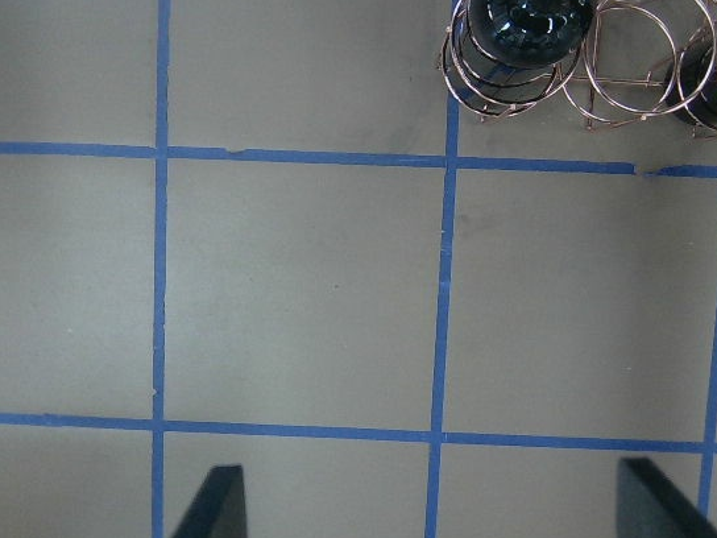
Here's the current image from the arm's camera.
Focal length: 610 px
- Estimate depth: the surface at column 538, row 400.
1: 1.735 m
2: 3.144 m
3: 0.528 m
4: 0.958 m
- 3
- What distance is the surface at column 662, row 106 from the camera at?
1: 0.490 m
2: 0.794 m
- 1
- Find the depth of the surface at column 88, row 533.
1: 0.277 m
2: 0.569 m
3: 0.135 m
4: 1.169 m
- 2
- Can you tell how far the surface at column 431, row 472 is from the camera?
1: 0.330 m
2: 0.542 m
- 2
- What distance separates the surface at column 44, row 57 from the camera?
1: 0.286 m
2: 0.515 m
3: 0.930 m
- 2
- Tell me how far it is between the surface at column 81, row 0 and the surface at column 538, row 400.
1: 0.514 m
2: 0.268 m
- 1
